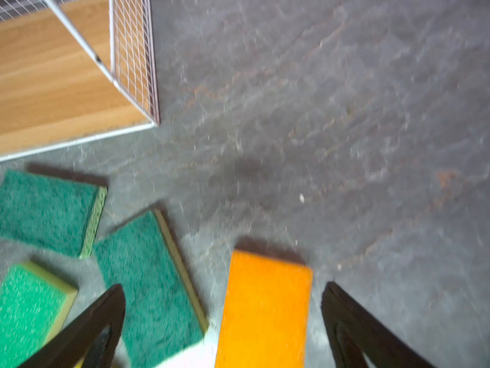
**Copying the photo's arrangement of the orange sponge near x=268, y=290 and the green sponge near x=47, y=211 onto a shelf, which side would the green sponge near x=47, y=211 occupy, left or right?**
Left

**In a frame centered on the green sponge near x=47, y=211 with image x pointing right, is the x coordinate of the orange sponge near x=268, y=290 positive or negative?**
Positive

